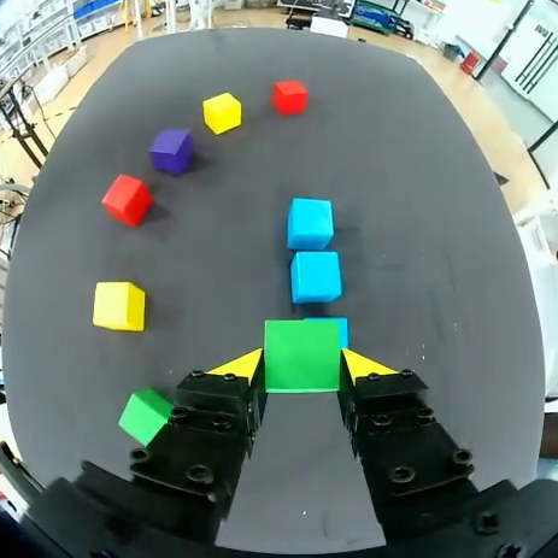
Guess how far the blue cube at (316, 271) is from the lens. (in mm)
172

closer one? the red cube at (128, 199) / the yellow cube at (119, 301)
yellow cube

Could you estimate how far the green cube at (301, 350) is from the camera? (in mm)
94

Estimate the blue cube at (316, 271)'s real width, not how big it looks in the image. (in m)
0.033

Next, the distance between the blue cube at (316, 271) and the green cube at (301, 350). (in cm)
8.2

